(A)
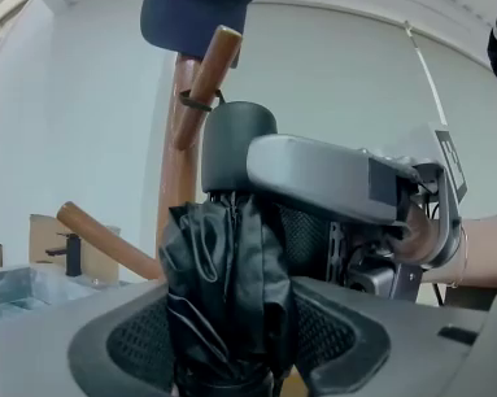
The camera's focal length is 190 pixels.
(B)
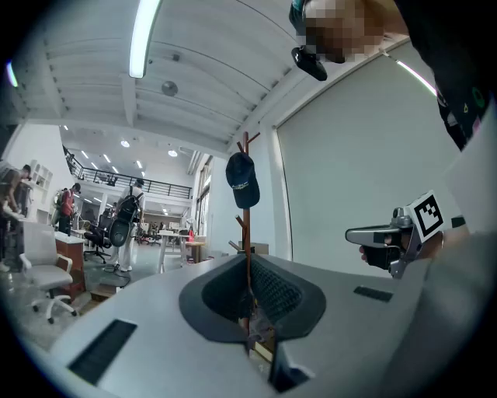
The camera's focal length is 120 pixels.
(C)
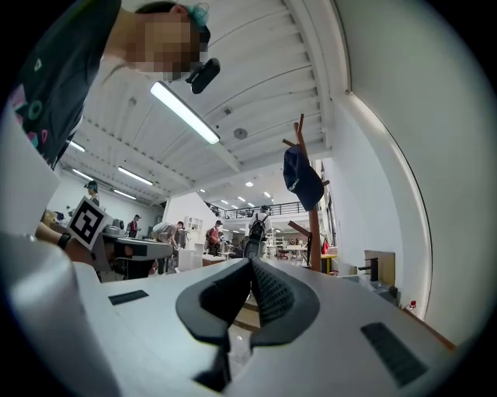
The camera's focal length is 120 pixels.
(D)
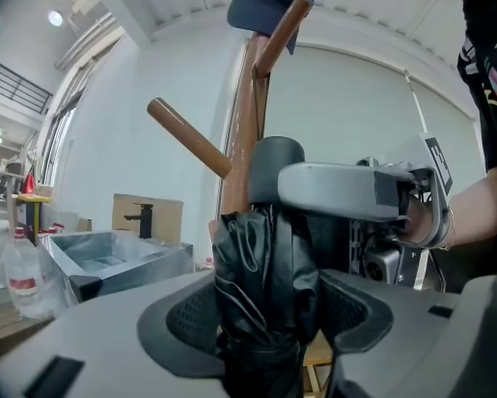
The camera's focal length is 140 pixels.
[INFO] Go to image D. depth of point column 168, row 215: 74.4 centimeters.
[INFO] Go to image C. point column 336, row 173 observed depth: 208.7 centimeters.
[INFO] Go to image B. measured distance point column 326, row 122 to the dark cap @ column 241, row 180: 129.4 centimeters.
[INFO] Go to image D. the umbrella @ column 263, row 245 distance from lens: 9.2 centimeters.
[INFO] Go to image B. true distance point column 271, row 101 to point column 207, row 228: 325.8 centimeters.
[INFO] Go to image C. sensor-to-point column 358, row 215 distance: 117.2 centimeters.
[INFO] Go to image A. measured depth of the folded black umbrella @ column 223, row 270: 9.4 centimeters.
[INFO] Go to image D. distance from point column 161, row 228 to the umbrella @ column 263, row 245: 80.6 centimeters.
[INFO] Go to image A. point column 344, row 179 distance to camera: 9.0 centimeters.
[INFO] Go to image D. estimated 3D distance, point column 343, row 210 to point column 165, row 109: 15.4 centimeters.
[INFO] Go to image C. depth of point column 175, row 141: 227.8 centimeters.
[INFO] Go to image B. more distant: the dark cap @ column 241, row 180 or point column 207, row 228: Point column 207, row 228.
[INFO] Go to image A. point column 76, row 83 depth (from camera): 79.5 centimeters.
